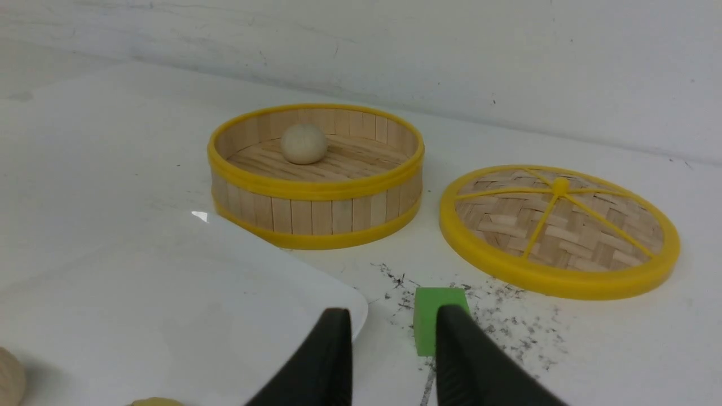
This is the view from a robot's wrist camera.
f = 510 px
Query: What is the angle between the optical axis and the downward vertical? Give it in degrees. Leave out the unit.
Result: 61
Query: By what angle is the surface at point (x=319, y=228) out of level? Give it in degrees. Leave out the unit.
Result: 90
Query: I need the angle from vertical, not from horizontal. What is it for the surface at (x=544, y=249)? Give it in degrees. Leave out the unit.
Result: 75
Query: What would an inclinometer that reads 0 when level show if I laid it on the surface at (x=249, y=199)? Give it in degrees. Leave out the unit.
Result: 90
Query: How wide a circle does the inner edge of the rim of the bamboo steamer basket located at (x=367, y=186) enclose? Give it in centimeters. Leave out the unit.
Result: 20.9
